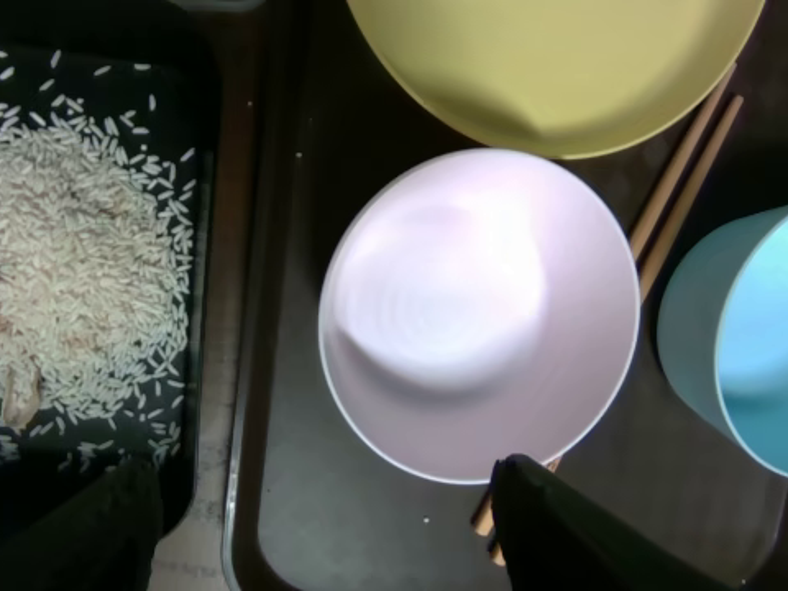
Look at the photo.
I need to center on the light blue bowl at (751,319). Shift left or right?
A. right
B. left
-> A
How far forward, along the gripper's axis, is the white bowl at (480,304) from the tips of the jaws?
A. 1.9 inches
B. 5.3 inches
C. 3.2 inches
-> B
Tell me the sideways offset of the white bowl at (480,304) relative to the end effector.
A. right 2.7 inches
B. left 2.7 inches
-> A
